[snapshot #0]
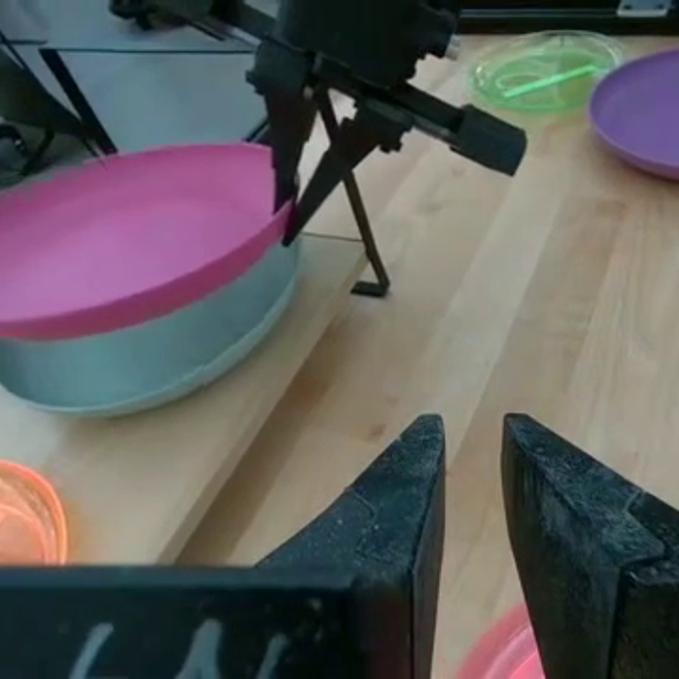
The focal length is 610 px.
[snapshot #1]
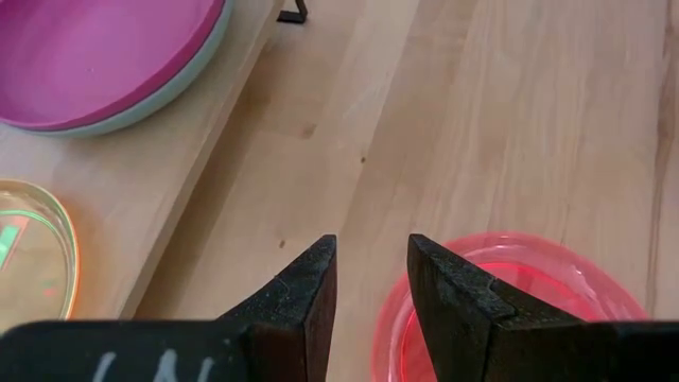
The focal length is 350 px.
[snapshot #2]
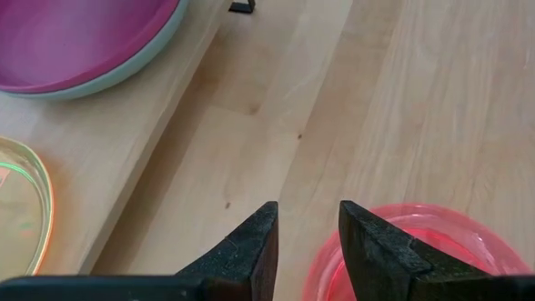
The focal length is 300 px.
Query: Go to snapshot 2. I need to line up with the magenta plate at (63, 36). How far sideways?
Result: Approximately 19.2 centimeters to the left.
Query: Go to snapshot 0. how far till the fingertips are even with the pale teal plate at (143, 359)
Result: That'd be 23.5 centimeters.
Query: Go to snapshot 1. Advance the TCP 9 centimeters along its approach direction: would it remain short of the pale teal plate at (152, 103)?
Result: Yes
